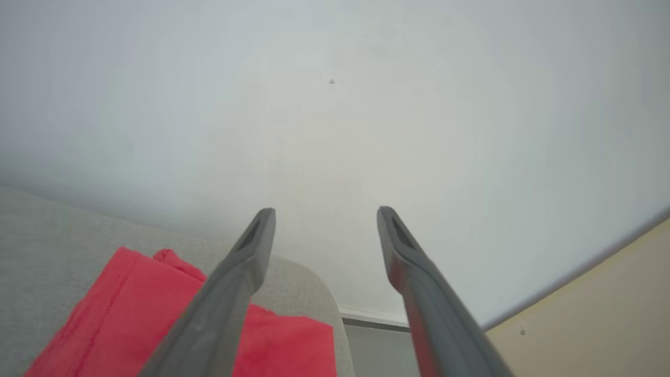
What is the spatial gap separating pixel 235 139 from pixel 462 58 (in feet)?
0.968

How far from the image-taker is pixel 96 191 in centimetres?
34.1

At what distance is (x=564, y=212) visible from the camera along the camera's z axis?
19.14 inches

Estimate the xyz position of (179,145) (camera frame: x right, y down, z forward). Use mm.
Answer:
(-200, -79, 323)

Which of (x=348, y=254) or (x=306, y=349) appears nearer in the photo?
(x=306, y=349)

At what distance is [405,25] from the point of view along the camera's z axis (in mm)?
276

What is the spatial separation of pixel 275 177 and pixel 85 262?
0.729 feet

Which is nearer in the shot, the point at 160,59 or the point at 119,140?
the point at 160,59

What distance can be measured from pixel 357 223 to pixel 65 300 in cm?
35.5

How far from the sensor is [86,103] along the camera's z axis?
0.279 metres

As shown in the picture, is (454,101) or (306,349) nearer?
(306,349)

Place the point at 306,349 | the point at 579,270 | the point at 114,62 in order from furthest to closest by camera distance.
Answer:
the point at 579,270, the point at 114,62, the point at 306,349

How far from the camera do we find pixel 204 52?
0.269 meters

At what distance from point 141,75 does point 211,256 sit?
212 millimetres

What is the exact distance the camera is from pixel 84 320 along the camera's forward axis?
0.509ft

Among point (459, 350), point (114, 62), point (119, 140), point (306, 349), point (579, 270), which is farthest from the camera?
point (579, 270)

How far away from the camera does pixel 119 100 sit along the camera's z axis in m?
0.282

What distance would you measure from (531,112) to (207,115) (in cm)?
42.8

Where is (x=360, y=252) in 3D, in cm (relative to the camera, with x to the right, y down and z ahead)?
(4.6, 8.3, 48.6)

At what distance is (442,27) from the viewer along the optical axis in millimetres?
280

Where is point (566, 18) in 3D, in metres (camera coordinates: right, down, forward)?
(0.270, -0.223, 0.286)

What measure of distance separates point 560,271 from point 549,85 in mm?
525

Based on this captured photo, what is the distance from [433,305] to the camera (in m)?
0.067
